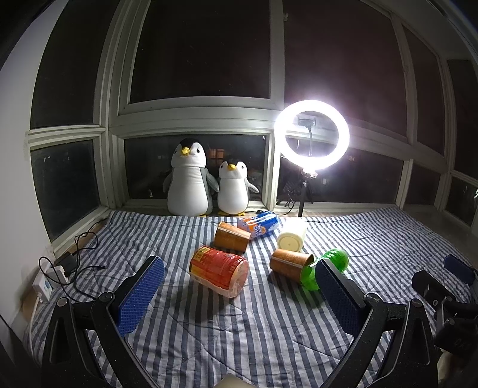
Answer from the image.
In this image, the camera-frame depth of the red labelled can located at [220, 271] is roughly 32 cm.
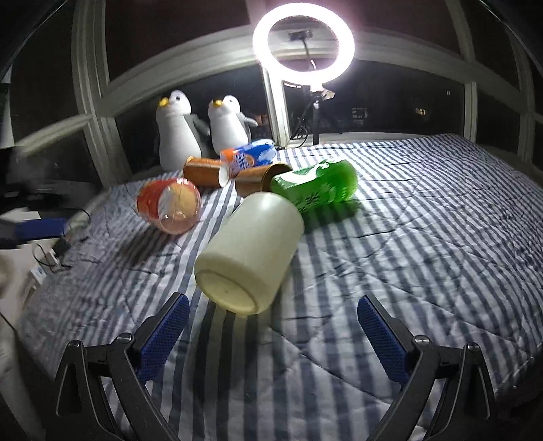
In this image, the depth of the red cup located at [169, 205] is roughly 28 cm.
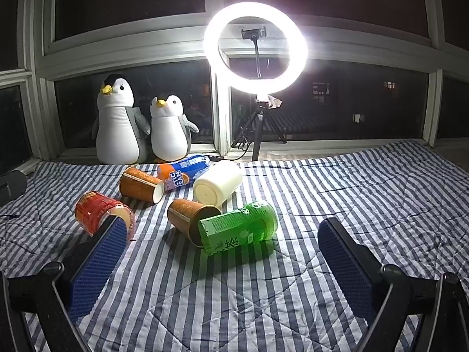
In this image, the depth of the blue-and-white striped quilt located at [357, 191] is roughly 52 cm.
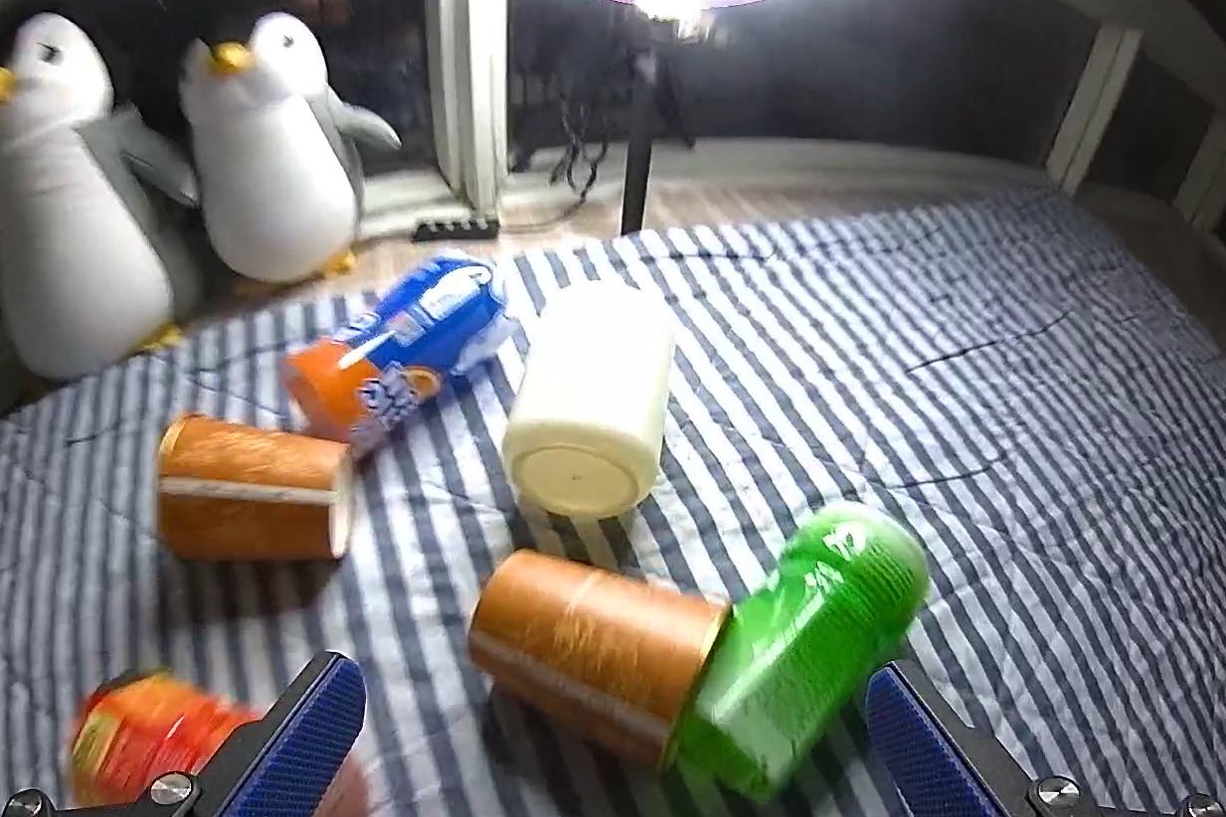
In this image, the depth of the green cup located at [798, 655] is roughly 21 cm.
